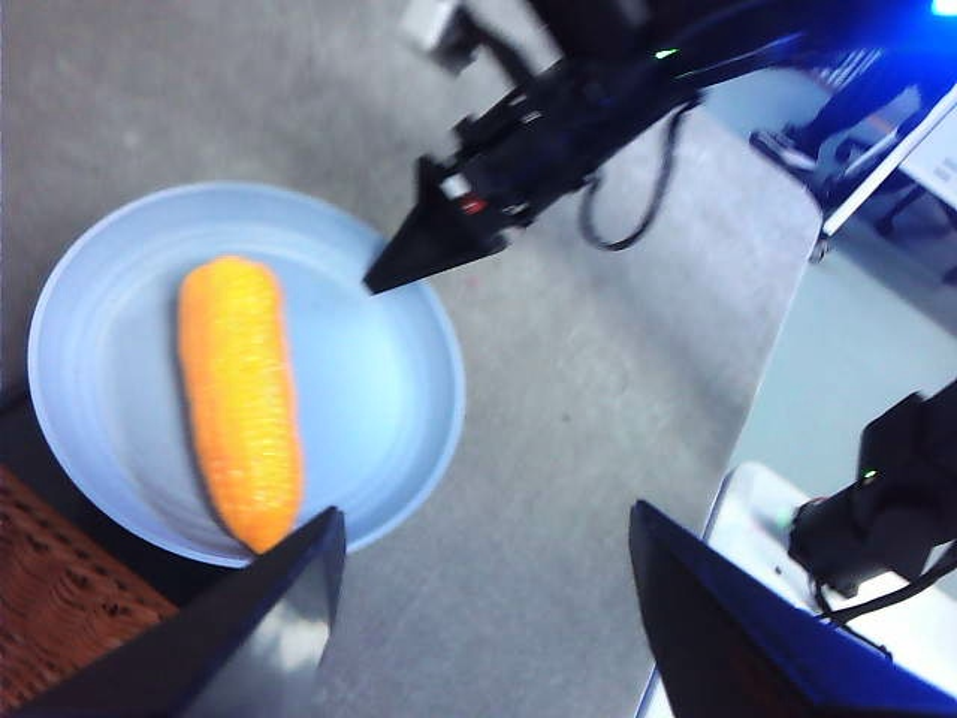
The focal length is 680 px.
What's the straight-line gap from fingertip to the plate seen at (380,374) in centimeters? Tell me briefly. Answer: 32.8 centimetres, roughly.
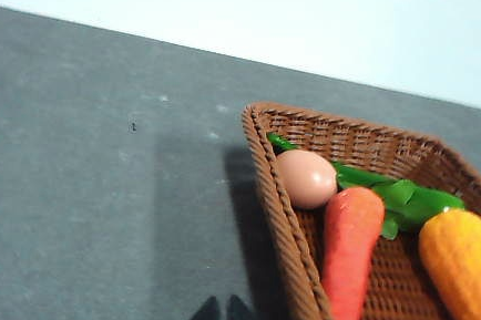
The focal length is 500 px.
What's the straight-line gap from fingertip to the carrot seen at (350,260) in centimeters? Tell me briefly. Answer: 19.7 centimetres, roughly.
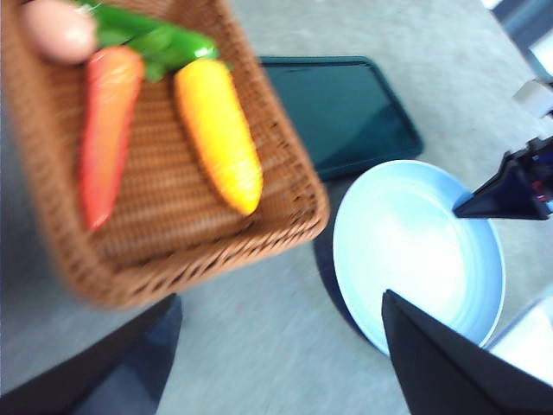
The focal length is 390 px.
What's the straight-line gap from fingertip to the basket seen at (294,185) in centimeters? Tell me briefly. Answer: 21.5 centimetres, roughly.
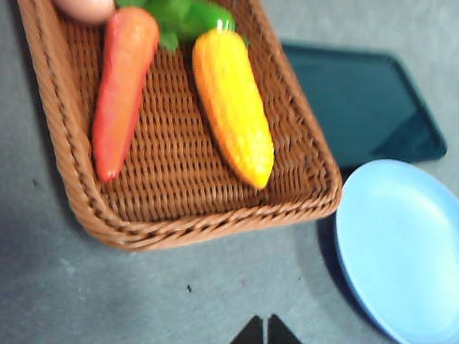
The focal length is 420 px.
What's the straight-line gap from fingertip to the carrot seen at (121,89) in centimeters? Tell me briefly. Answer: 23.9 centimetres, roughly.
